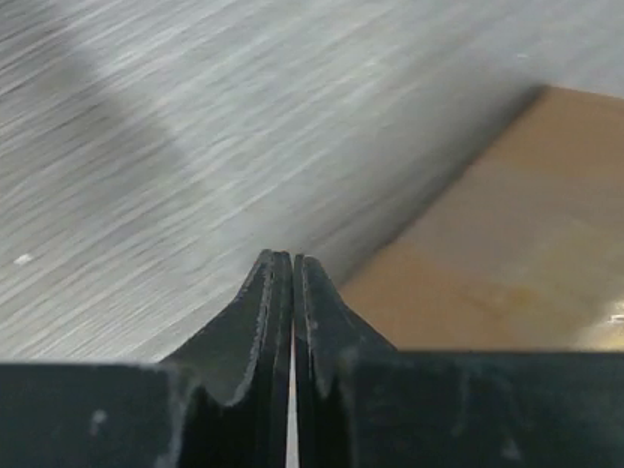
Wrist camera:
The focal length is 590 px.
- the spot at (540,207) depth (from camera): 22.2 cm
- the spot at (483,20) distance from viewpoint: 24.3 cm
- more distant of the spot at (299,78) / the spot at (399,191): the spot at (399,191)
